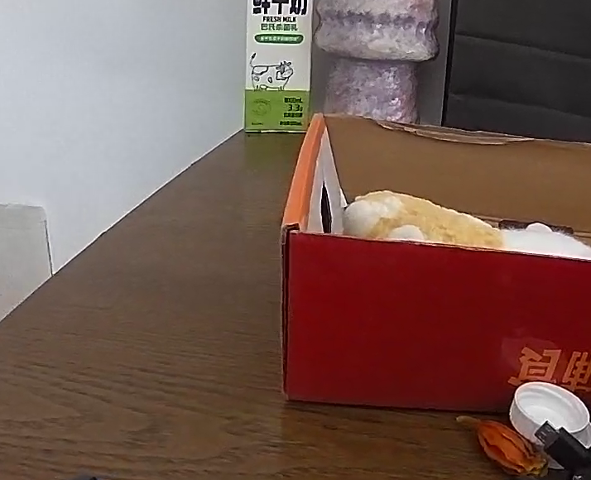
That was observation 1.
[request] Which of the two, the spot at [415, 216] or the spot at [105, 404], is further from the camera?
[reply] The spot at [415, 216] sits farther back.
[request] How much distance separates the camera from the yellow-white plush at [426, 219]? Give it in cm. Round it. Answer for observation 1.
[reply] I'd estimate 26 cm.
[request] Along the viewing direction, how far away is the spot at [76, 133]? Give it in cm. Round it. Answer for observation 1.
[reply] The spot at [76, 133] sits about 87 cm away.
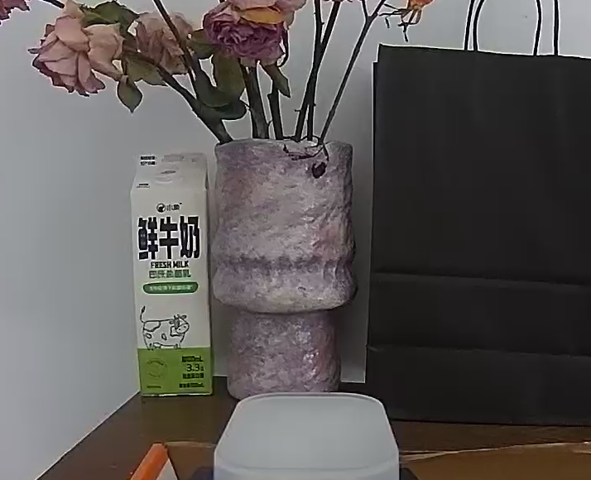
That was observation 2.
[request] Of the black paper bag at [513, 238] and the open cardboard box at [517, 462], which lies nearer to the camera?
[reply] The open cardboard box, by the look of it.
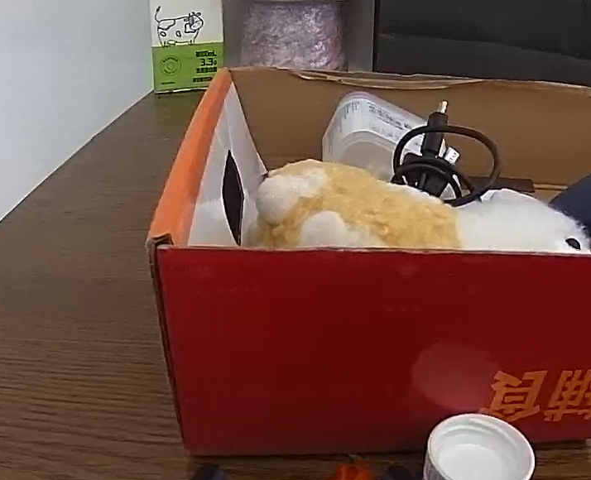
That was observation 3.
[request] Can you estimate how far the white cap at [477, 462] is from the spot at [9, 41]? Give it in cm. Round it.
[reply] Estimated: 76 cm.
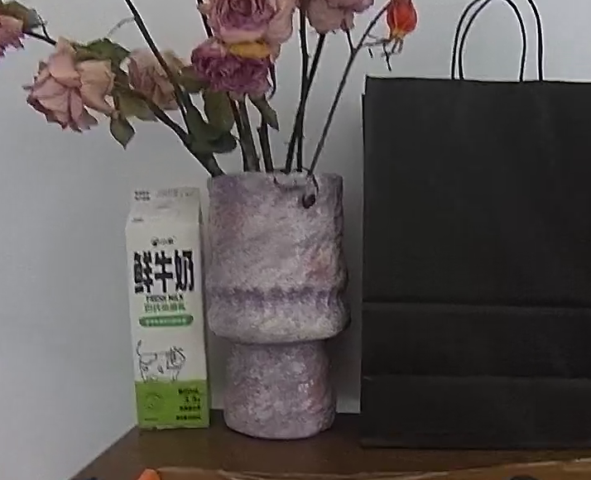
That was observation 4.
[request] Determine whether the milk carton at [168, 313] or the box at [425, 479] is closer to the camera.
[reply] That's the box.
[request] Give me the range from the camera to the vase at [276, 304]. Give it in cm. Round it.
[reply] Close to 54 cm.
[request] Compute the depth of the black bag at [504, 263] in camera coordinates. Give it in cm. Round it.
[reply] 52 cm or so.
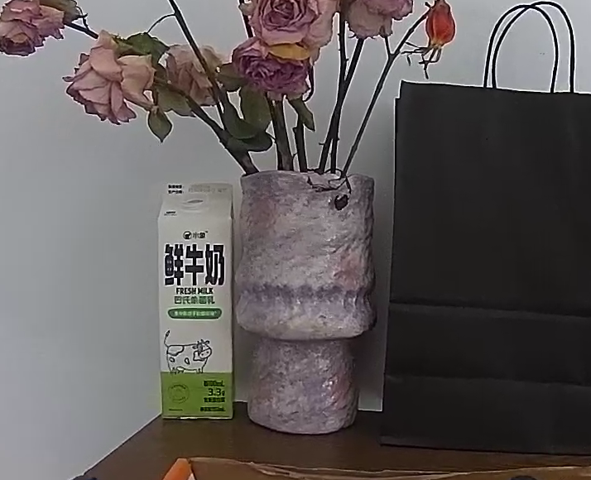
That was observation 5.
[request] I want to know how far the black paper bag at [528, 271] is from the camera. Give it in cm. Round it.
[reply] About 52 cm from the camera.
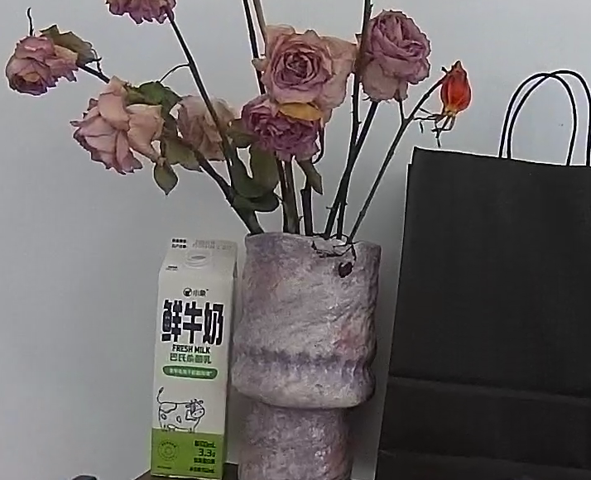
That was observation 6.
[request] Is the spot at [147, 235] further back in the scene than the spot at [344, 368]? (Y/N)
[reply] Y.
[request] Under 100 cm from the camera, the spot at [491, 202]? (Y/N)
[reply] Y.
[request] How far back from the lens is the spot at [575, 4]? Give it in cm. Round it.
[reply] About 61 cm from the camera.
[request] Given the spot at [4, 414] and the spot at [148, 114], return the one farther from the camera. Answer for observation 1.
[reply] Looks like the spot at [148, 114].
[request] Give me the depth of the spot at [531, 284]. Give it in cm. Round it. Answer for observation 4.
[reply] About 51 cm from the camera.
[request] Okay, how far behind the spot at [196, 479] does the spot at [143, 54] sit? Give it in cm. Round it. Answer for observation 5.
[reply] About 18 cm.
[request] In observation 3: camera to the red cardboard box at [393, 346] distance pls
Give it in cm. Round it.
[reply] The camera is 16 cm from the red cardboard box at [393, 346].
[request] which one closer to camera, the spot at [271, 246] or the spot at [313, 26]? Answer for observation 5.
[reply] Should be the spot at [313, 26].
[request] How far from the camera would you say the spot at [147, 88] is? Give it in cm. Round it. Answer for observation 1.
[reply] Somewhere near 82 cm.
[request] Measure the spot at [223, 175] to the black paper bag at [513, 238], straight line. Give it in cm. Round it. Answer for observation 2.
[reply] approx 26 cm
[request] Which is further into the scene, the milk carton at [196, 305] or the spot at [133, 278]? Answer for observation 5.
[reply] The spot at [133, 278].
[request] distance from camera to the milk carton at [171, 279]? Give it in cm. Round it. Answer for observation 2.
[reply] Roughly 58 cm.
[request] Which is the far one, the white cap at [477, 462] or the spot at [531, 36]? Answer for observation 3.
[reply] The more distant is the spot at [531, 36].
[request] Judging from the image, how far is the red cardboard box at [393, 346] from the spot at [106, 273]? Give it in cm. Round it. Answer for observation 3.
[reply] That's roughly 17 cm.
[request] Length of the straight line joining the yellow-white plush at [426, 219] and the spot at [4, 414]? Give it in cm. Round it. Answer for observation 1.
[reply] ~20 cm
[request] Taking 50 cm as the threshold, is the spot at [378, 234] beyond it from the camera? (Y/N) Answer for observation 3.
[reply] N.
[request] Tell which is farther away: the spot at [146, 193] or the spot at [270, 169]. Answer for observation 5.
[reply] the spot at [146, 193]
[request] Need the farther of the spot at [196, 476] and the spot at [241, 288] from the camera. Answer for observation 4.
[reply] The spot at [241, 288] is further.
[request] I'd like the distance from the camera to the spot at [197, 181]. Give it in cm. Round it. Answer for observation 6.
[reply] It's roughly 70 cm from the lens.
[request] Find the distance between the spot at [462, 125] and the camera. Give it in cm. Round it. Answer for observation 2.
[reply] That's 52 cm.
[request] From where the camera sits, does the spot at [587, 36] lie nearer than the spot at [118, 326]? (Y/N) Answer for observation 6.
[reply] Y.
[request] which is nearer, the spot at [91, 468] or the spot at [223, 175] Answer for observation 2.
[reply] It's the spot at [91, 468].
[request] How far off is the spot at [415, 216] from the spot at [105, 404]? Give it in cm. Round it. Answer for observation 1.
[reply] Close to 16 cm.
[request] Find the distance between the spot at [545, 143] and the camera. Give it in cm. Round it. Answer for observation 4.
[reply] Close to 51 cm.
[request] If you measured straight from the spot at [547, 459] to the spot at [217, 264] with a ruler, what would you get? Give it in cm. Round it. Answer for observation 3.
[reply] I get 12 cm.
